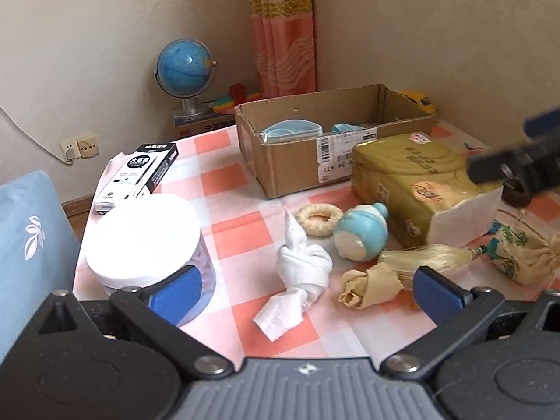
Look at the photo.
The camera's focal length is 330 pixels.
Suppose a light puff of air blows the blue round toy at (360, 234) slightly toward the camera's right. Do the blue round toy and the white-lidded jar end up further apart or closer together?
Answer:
further apart
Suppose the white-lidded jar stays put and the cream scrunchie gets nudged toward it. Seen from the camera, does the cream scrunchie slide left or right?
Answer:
left
